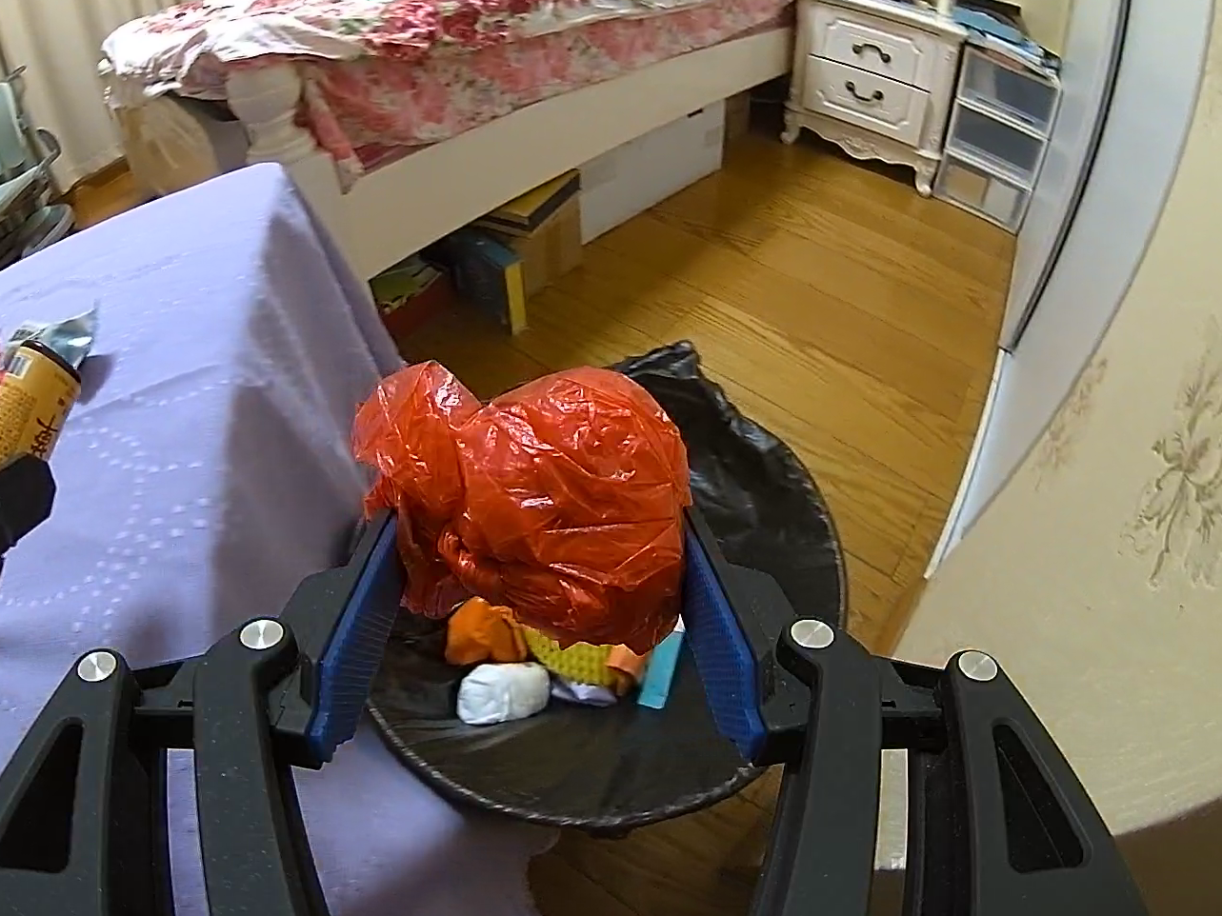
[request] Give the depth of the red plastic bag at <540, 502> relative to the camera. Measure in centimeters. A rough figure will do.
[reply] 9 centimeters
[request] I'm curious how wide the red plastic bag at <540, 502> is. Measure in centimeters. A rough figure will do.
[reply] 4 centimeters
